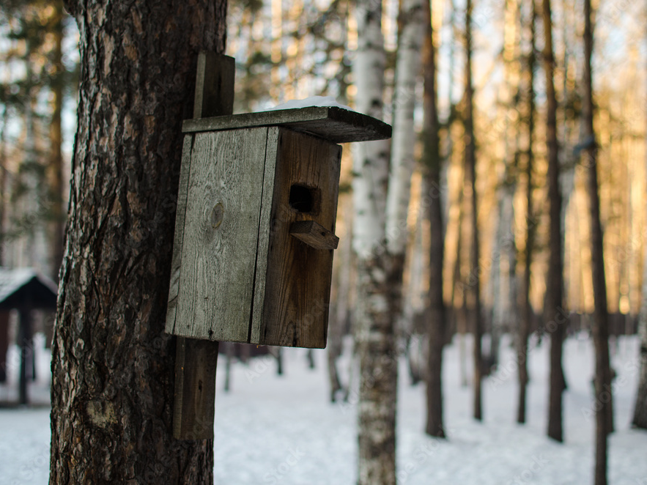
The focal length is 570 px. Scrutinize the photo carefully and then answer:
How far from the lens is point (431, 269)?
354 inches

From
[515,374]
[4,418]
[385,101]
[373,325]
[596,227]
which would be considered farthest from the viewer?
[515,374]

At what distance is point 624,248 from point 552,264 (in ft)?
49.2

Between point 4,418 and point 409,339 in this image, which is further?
point 409,339

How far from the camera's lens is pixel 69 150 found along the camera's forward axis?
13.9m

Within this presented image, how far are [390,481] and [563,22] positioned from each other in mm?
13978

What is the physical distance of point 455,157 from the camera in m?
18.5

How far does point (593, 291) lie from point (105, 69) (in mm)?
6244

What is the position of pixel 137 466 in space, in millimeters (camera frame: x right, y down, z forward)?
(-548, 659, 1689)

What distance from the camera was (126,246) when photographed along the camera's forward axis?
1.74m

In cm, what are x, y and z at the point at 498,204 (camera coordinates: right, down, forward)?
(470, -101, 1543)

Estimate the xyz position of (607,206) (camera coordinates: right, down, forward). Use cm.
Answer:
(1049, -131, 2121)

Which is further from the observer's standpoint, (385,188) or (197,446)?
(385,188)

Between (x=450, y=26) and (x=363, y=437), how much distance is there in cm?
842

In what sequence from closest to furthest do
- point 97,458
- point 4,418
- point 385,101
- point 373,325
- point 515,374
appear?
1. point 97,458
2. point 373,325
3. point 4,418
4. point 385,101
5. point 515,374

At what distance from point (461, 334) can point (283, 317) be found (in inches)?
477

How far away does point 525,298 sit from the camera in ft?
34.6

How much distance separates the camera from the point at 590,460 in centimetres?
780

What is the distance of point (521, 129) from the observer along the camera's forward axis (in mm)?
13384

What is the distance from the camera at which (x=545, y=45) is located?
8.35 meters

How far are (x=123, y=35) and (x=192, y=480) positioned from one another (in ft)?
4.61

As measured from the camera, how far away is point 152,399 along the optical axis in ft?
5.68

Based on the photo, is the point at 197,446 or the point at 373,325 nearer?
the point at 197,446
